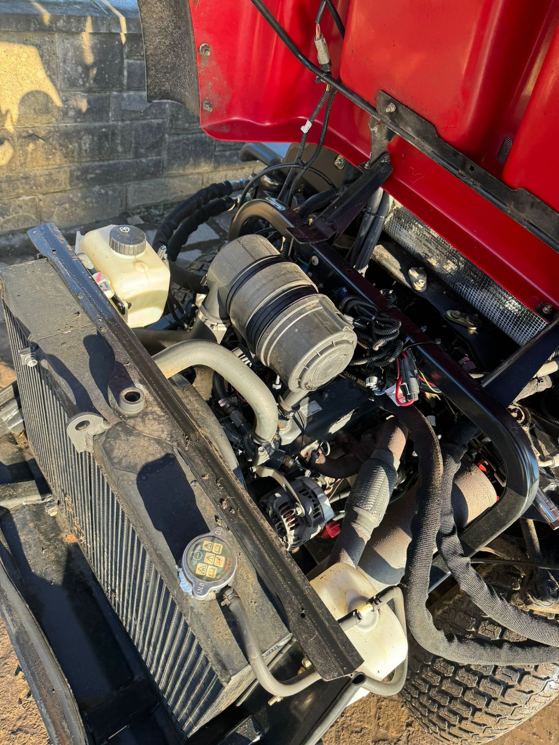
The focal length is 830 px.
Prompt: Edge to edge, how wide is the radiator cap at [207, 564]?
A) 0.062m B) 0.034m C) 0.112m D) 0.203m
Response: A) 0.062m

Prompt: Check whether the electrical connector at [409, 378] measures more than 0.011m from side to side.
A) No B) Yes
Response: B) Yes

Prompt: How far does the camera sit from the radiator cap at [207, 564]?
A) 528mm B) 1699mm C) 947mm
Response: C) 947mm

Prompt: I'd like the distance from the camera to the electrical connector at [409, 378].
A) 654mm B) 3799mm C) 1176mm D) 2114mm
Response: C) 1176mm

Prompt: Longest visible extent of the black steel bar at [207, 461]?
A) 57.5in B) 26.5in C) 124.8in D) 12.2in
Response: B) 26.5in

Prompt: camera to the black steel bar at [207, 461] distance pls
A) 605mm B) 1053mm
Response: B) 1053mm

